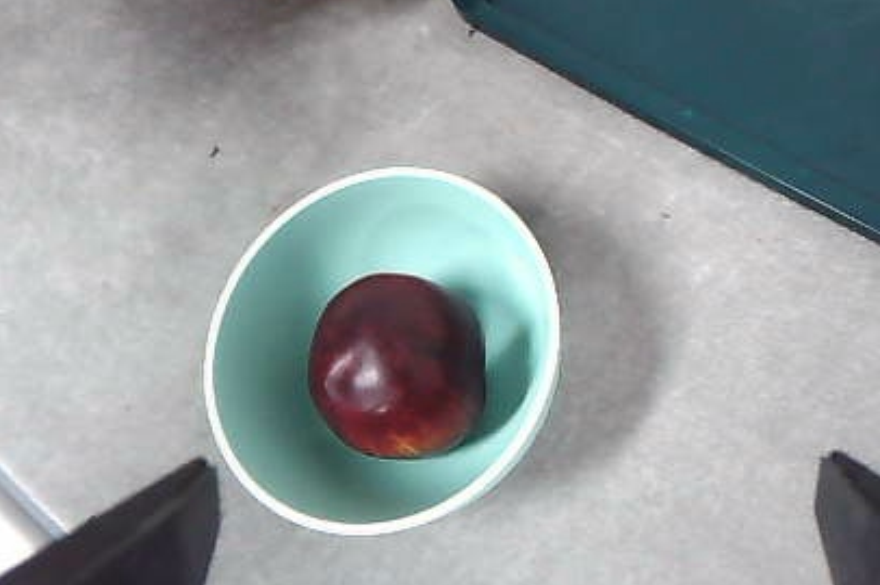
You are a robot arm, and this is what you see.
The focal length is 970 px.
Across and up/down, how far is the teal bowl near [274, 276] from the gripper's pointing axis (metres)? left: 0.085 and down: 0.058
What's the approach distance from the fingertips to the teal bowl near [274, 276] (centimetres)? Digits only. 21.0
